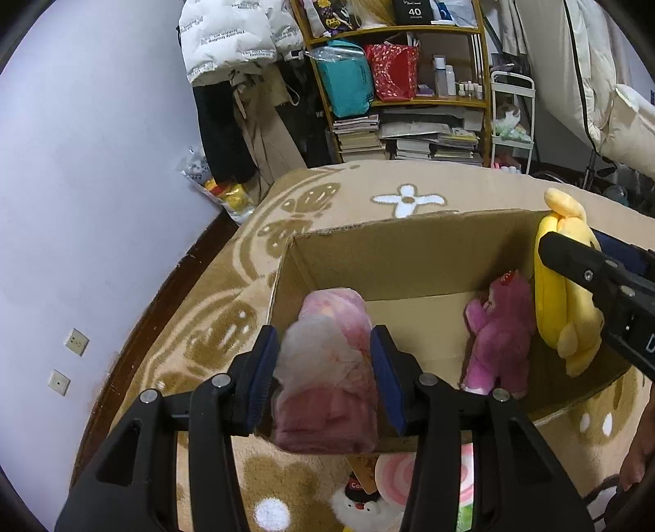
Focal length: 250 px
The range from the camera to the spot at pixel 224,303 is 12.9 inches.
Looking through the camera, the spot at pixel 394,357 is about 3.5 inches away.
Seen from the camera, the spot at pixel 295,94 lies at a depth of 36.7 inches.
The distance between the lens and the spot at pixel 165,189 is 35.5 inches.
